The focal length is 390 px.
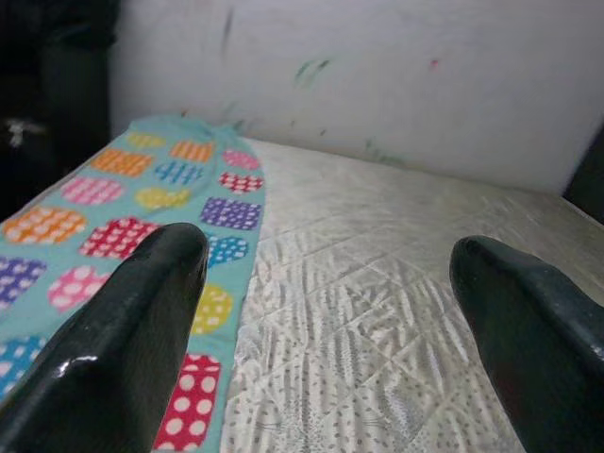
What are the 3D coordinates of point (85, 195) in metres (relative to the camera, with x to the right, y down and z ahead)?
(-0.455, -0.061, 0.782)

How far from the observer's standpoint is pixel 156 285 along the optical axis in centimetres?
6.9

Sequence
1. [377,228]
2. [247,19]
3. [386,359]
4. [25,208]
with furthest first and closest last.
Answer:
[247,19], [377,228], [25,208], [386,359]

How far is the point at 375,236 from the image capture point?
898 mm

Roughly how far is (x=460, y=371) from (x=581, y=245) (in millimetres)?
801

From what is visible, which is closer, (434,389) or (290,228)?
(434,389)

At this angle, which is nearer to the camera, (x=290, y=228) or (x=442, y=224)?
(x=290, y=228)

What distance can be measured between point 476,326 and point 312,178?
1052 mm

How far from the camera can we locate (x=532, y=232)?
1129mm

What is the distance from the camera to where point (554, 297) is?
66 mm

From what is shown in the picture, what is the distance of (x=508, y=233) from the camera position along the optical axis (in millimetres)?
1083

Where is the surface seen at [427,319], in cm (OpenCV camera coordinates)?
(21.4, 16.6, 67.1)

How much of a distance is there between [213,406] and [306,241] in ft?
1.398

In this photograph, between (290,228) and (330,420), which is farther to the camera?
(290,228)

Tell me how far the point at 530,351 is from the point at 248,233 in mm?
744

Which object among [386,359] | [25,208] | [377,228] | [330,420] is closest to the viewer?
[330,420]

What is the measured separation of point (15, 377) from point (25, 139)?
826 millimetres

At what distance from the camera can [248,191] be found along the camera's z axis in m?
0.964

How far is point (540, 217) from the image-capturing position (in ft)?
4.096

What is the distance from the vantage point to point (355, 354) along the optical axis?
1.861 ft

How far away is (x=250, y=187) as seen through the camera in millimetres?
982

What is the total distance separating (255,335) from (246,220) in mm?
332

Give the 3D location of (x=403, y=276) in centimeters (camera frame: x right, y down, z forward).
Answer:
(19.7, 10.5, 77.3)
